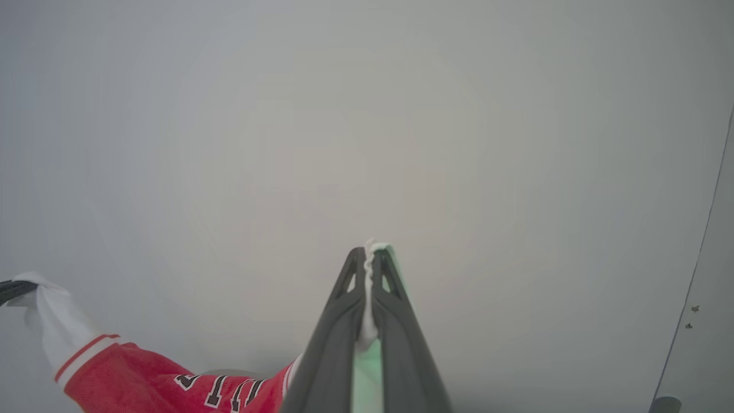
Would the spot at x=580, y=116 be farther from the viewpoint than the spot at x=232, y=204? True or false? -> False
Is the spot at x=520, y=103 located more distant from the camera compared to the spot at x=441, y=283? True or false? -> False
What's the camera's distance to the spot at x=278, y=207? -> 20.6in
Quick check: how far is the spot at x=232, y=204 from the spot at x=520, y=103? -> 20.2in
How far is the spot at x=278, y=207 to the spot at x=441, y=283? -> 12.6in
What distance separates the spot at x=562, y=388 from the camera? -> 19.7in
